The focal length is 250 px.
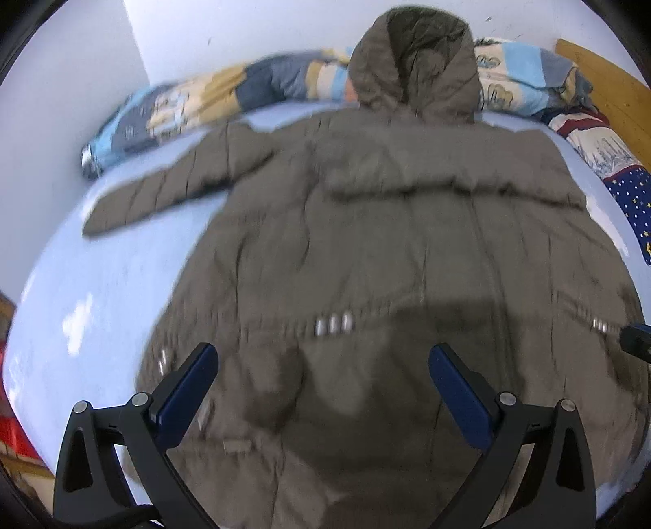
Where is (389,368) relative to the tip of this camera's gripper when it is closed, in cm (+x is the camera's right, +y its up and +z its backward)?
(4.0, -2.3, -0.8)

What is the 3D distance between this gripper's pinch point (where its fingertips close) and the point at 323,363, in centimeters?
3.0

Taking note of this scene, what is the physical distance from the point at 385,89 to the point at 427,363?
0.45 meters

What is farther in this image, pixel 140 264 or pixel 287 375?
pixel 140 264

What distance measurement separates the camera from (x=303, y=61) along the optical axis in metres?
0.44

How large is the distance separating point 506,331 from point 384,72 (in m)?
0.45

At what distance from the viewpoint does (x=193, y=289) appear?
0.19 m

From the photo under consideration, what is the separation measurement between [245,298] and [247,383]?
0.07 metres

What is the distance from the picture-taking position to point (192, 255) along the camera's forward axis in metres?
0.20

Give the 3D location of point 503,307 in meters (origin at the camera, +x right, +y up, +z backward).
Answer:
(0.127, -0.025, -0.143)

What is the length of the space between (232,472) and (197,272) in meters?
0.16

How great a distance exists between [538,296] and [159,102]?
92.7 centimetres

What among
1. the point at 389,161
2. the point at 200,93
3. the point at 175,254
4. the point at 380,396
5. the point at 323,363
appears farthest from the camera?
the point at 200,93

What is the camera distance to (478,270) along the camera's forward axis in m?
0.16

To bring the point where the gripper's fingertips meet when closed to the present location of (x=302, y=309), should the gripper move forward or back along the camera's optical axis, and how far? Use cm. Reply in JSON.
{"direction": "forward", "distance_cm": 4.5}

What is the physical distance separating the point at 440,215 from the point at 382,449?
18.5cm

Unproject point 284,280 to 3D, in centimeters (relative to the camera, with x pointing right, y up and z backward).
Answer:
(-3.0, -0.6, -18.9)

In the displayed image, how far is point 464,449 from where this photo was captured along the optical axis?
0.324ft

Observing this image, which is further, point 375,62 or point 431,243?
point 375,62

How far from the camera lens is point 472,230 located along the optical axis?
0.611 ft

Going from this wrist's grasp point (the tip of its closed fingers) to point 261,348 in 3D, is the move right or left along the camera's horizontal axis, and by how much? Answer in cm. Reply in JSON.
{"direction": "left", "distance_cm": 4.3}

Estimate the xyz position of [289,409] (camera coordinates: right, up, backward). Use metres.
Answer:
(-0.021, -0.085, -0.137)

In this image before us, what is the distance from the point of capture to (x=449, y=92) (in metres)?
0.33

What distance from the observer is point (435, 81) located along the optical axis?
339 millimetres

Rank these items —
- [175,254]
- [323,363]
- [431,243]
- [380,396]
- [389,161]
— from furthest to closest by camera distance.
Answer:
[175,254]
[389,161]
[431,243]
[323,363]
[380,396]

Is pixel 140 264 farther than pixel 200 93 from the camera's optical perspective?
No

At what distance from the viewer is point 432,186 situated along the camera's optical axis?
8.50 inches
